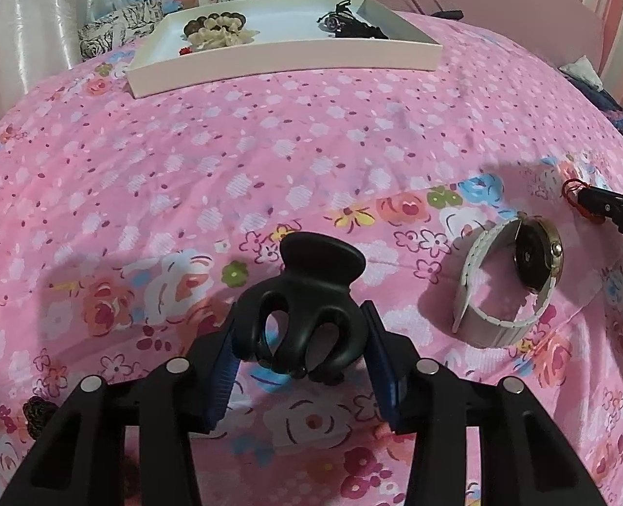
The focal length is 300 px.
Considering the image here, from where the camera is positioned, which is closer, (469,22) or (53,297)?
(53,297)

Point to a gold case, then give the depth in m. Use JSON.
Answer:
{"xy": [556, 249], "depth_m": 0.115}

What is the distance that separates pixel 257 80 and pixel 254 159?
0.117 m

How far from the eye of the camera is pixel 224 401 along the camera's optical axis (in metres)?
0.078

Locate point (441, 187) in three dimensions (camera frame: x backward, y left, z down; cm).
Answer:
(-17.8, -8.4, -4.1)

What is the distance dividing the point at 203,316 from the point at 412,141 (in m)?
0.179

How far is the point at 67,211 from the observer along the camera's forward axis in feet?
0.529

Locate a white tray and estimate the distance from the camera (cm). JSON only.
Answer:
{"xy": [282, 59], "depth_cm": 24.2}

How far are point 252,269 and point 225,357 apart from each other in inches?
2.57

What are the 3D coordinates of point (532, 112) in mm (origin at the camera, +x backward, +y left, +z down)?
(-245, -254, -154)

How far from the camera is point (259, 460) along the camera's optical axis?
100 millimetres

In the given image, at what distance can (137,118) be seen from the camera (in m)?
0.216

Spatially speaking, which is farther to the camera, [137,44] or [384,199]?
[137,44]

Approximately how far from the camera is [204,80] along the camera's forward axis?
0.242 m

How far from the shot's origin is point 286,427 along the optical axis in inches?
4.23

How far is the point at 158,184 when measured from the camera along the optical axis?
17.5 centimetres

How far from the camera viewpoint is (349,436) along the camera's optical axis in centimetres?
10.5

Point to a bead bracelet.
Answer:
(213, 27)

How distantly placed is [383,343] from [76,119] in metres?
0.333

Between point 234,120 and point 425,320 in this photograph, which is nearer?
point 425,320
